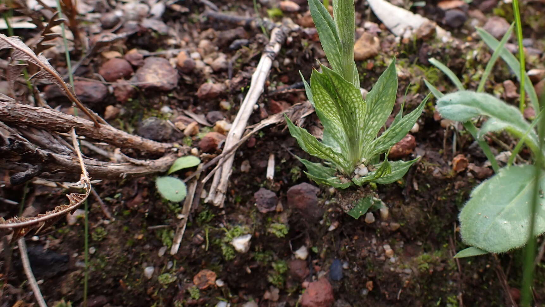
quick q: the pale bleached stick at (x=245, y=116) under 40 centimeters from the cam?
Yep
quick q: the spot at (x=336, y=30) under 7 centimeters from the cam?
Nope
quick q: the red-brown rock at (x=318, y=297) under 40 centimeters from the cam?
Yep
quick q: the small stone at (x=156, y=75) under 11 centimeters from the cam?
Nope
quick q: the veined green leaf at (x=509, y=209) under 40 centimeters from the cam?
Yep
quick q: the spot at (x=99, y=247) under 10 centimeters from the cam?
Nope
